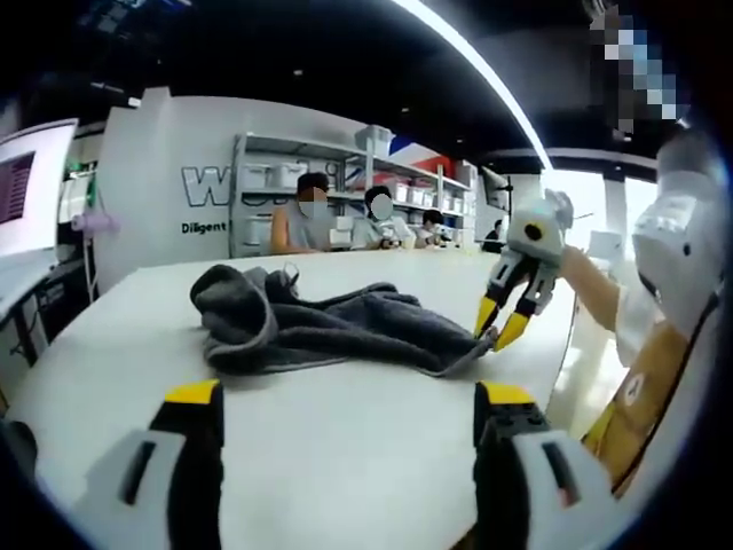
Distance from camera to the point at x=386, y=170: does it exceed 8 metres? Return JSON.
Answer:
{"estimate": false}
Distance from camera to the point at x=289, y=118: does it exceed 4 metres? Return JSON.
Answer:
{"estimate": false}
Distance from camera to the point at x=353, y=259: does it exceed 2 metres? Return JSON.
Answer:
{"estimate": false}
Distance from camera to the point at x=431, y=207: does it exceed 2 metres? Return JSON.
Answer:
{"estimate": true}
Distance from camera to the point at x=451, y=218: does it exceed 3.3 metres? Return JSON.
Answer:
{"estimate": true}
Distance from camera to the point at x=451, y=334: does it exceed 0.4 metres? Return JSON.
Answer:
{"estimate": false}
